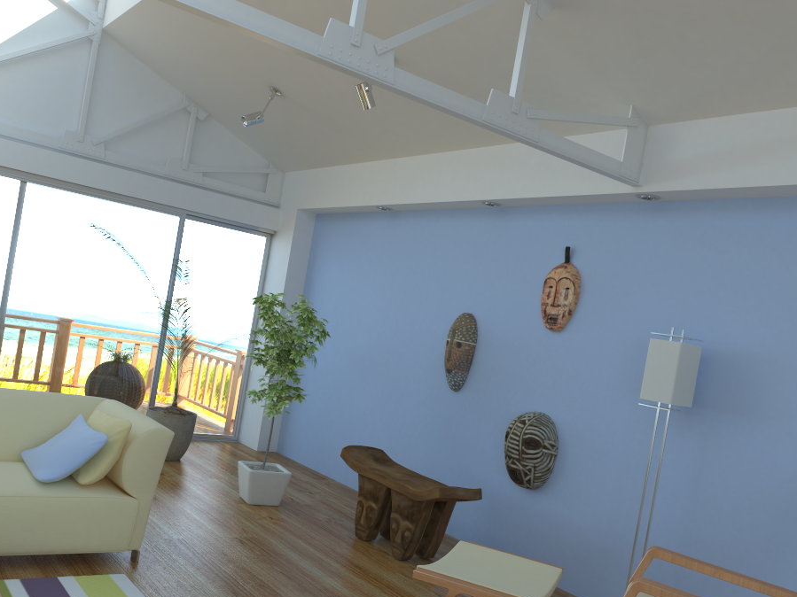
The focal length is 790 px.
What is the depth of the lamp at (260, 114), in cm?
578.4
